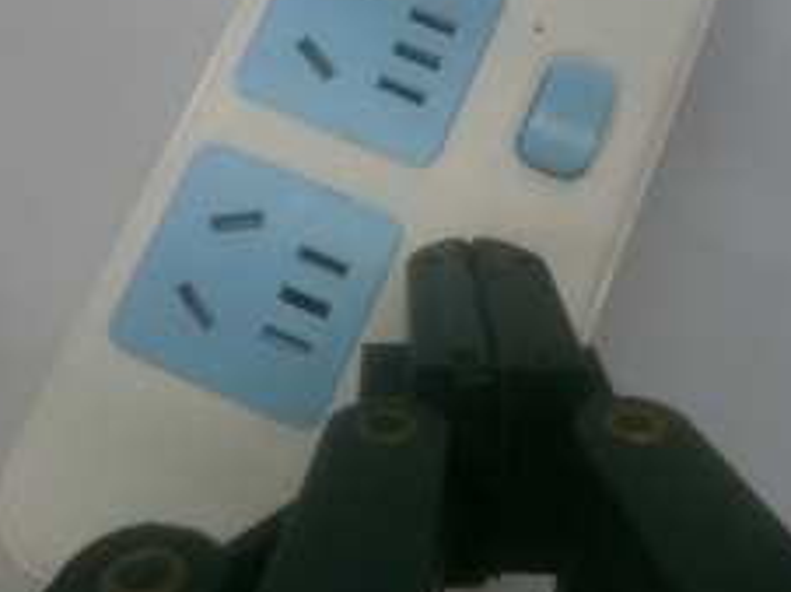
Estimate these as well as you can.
Operator: If a person has spotted the blue switch near <568, 113>, is looking leftward in the picture the right advice for finding the power strip near <435, 99>?
Options: yes | no
Robot: yes
Operator: If you numbered the power strip near <435, 99> and the blue switch near <568, 113> from left to right, which would get number 1: the power strip near <435, 99> or the blue switch near <568, 113>?
Options: the blue switch | the power strip
Robot: the power strip
